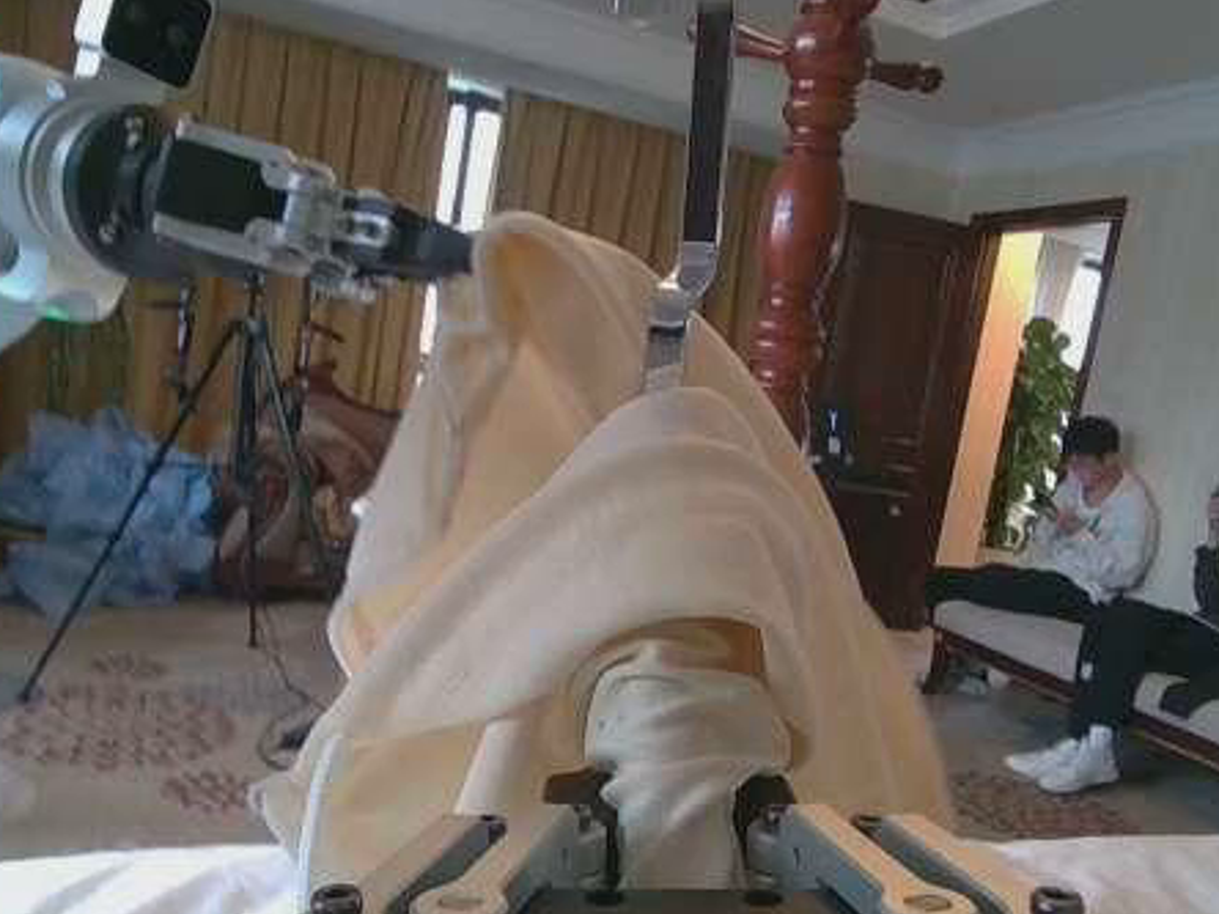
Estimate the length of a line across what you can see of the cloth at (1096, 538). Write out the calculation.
Actual size ≈ 47.0 cm
Edges: (1074, 580), (1133, 472)
Size in pixels = √((1133 − 1074)² + (580 − 472)²) = 123 px
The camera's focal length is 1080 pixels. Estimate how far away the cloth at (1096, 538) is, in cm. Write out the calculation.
Distance = focal length × actual size / size in pixels = 1080 × 47.0 / 123 = 412.7 cm
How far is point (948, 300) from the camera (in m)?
5.257
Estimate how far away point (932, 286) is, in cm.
521.3
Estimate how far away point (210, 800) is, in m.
2.254
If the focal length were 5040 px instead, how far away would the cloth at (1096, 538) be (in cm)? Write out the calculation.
Distance = focal length × actual size / size in pixels = 5040 × 47.0 / 123 = 1925.9 cm
